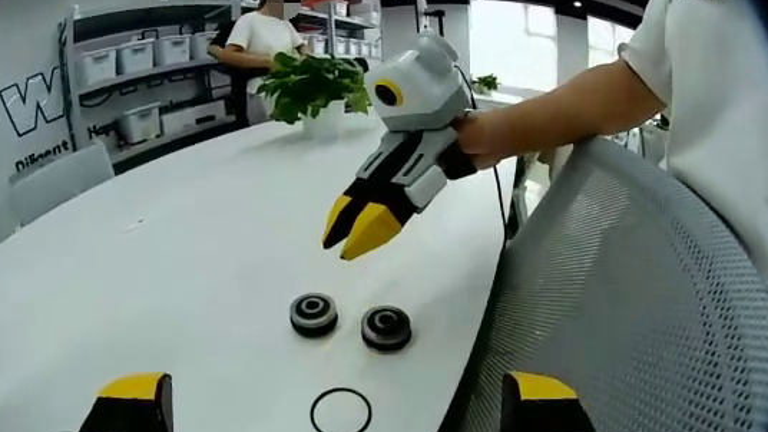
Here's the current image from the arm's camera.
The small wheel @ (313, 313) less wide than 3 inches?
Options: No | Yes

Yes

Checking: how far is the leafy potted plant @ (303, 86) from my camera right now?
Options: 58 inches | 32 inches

32 inches

